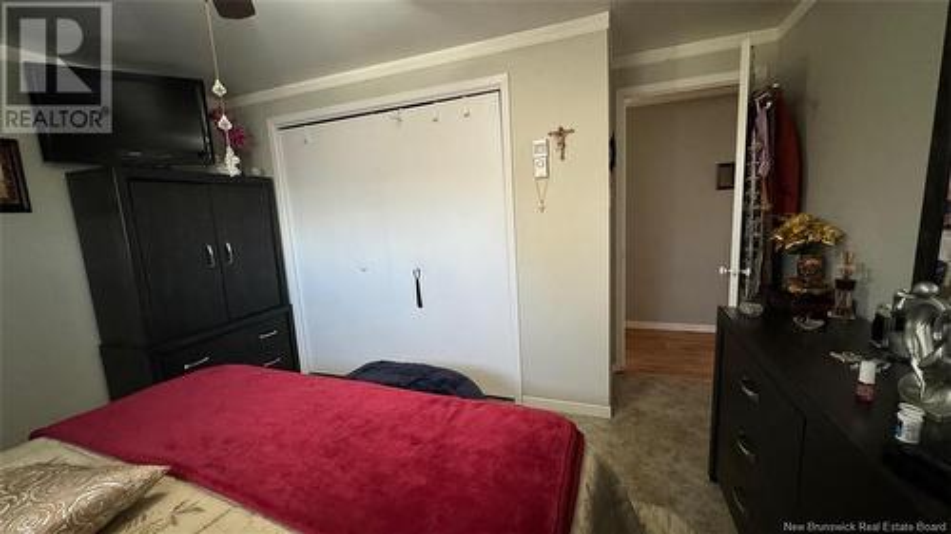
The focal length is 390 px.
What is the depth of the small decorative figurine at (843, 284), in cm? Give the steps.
Opposite edges: (848, 249), (842, 318)
Actual size ≈ 26.3 cm
Apparent size = √((848 − 842)² + (318 − 249)²) = 69 px
Depth = focal length × actual size / apparent size = 390 × 26.3 / 69 = 148.7 cm
